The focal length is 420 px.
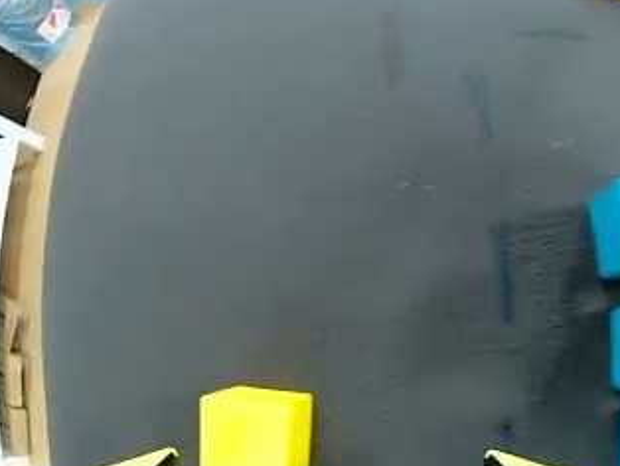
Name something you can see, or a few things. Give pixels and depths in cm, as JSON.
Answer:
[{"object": "yellow cube", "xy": [253, 443], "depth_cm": 11.2}]

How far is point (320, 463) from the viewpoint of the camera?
13.4 centimetres

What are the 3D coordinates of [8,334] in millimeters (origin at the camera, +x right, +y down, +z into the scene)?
(-922, 261, 996)

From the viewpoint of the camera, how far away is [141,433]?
15.3cm

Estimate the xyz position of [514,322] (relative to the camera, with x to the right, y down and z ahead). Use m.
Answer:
(0.071, 0.029, 0.130)

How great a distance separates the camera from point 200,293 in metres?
0.16

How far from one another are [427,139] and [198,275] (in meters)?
0.10

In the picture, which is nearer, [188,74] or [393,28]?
[393,28]

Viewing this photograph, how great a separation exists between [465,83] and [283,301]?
0.373ft

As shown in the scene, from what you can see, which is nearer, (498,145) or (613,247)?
(613,247)

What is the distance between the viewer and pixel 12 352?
3.302ft

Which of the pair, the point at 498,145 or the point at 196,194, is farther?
the point at 196,194

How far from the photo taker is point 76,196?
0.19 m

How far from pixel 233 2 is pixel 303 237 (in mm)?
140

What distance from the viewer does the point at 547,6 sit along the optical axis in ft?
0.51

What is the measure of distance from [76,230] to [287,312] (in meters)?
0.12

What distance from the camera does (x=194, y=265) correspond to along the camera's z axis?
16.4 centimetres

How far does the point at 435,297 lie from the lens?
5.46 inches
